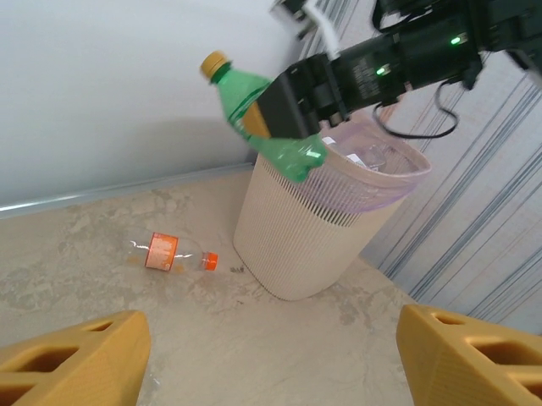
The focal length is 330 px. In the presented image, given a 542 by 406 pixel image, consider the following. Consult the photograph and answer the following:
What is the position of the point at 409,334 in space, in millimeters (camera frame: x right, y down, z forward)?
(37, 35, 86)

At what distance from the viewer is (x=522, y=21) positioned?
229 mm

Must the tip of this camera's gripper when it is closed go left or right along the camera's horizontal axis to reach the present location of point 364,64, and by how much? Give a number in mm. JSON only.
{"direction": "right", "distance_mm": 82}

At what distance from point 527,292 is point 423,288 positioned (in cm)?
20.1

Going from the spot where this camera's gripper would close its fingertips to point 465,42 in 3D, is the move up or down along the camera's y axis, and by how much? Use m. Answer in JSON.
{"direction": "up", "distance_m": 0.157}

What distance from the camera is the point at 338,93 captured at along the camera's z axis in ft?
0.928

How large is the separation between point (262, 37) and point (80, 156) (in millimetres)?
498

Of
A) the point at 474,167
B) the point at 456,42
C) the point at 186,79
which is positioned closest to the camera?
the point at 456,42

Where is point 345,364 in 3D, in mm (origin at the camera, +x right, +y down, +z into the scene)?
(127, 269, 536)

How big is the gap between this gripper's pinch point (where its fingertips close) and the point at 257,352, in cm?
45.1

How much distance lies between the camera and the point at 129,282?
1.693 ft

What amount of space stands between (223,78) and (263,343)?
1.294 ft

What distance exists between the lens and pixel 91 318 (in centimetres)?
45.1

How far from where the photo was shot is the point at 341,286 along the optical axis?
687 mm

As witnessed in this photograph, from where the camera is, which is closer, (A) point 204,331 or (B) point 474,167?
(A) point 204,331

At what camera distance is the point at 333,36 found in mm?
291

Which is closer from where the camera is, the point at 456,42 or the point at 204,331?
the point at 456,42

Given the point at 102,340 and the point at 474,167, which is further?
the point at 474,167

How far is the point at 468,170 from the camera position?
681 millimetres

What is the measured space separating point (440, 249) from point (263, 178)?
0.471 meters

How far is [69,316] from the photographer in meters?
0.442

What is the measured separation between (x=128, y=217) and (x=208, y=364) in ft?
1.042

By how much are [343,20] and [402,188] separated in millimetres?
519

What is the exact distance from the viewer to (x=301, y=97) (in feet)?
0.949

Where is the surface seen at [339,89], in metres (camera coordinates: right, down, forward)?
(0.063, -0.099, 0.292)

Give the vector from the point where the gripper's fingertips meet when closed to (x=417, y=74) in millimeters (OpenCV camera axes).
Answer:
(125, -140, 181)

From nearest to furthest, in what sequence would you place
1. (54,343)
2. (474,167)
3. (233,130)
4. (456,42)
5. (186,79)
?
(54,343), (456,42), (474,167), (186,79), (233,130)
